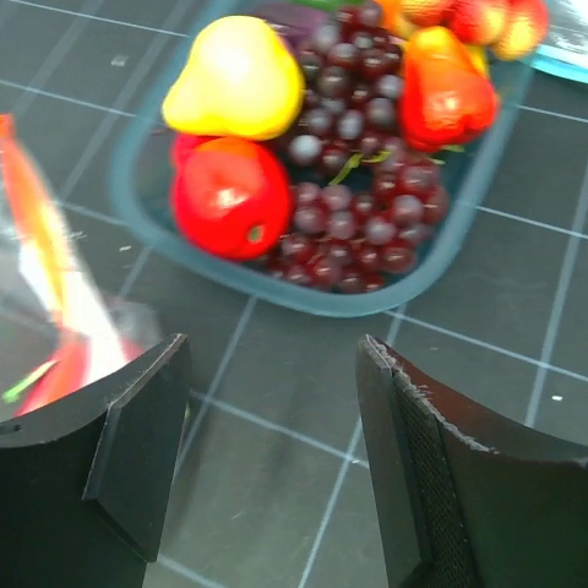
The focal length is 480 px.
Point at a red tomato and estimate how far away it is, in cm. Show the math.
Pixel: (230, 190)
Edge pixels: (174, 182), (291, 214)
Size in the image = sqrt((291 - 174)**2 + (214 - 182)**2) = 121 px
Physical size ~ 7.8 cm
Distance = focal length * physical size / size in the image = 480 * 7.8 / 121 = 30.9 cm
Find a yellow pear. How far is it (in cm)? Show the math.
Pixel: (238, 86)
Edge pixels: (181, 71), (303, 83)
Size in the image = sqrt((303 - 181)**2 + (83 - 71)**2) = 123 px
Physical size ~ 8.0 cm
Distance = focal length * physical size / size in the image = 480 * 8.0 / 123 = 31.2 cm
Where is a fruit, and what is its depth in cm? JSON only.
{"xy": [524, 33], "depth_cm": 31.2}
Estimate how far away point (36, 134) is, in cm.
46.8
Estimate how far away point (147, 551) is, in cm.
10.6
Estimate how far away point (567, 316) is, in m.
0.340
